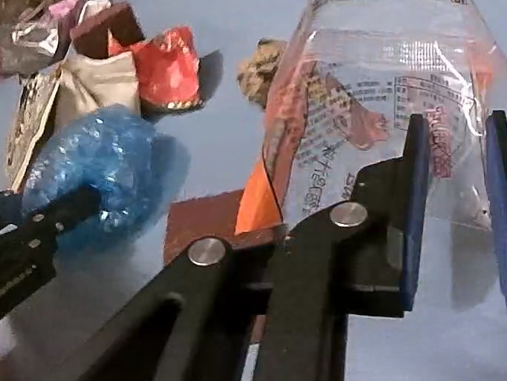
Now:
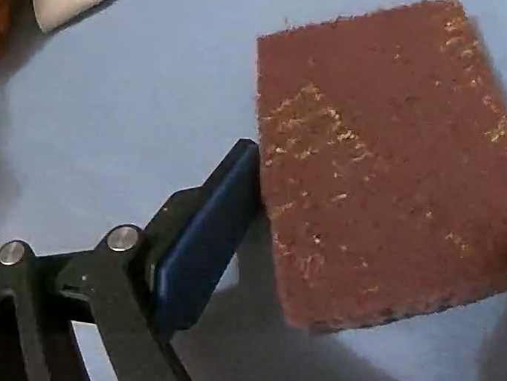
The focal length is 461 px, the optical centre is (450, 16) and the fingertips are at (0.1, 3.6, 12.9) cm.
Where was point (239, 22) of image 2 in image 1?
[171, 190]
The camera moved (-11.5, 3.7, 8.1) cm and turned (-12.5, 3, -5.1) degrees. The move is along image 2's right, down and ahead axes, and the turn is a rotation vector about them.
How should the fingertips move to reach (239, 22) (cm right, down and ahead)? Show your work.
Match in image 1: (171, 190)
Lens distortion: too large to triangulate
Depth ≈ 15.9 cm
Right of the camera ≈ -7.8 cm
Down from the camera ≈ 0.2 cm
From the fingertips = (right, down, depth) − fingertips = (-7.8, 0.2, 15.9) − (0.1, 3.6, 12.9) = (-7.9, -3.4, 3.0) cm
Would the fingertips close on that exact spot? no
